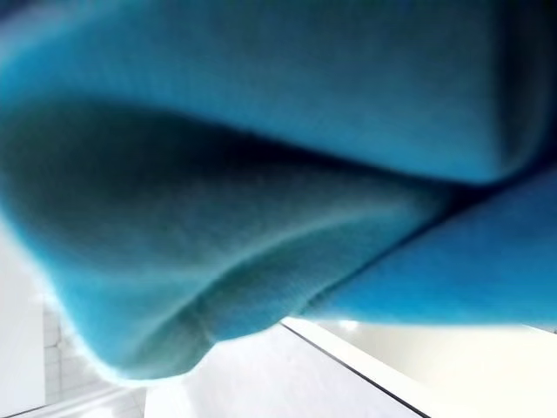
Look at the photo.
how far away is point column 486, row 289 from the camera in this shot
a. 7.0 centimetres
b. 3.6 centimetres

a

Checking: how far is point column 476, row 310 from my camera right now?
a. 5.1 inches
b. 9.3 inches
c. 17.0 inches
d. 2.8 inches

d

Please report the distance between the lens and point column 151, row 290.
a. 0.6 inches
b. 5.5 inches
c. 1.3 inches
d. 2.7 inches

d

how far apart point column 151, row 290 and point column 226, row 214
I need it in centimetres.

2.8 centimetres

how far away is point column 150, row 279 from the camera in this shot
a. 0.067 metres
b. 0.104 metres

a

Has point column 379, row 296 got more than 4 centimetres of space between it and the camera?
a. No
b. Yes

b

